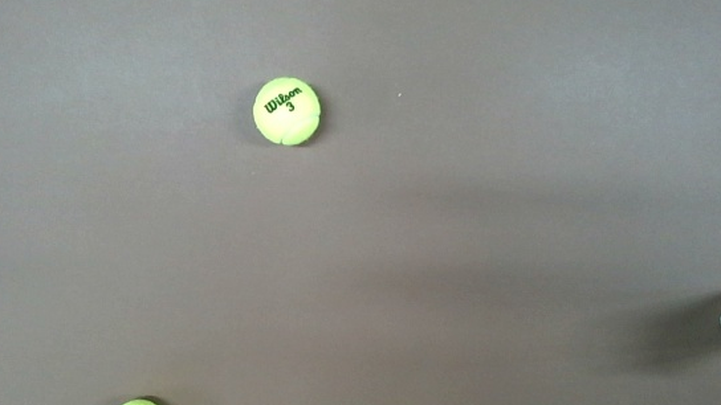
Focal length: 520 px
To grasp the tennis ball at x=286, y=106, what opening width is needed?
67mm
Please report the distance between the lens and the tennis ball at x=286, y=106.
505mm
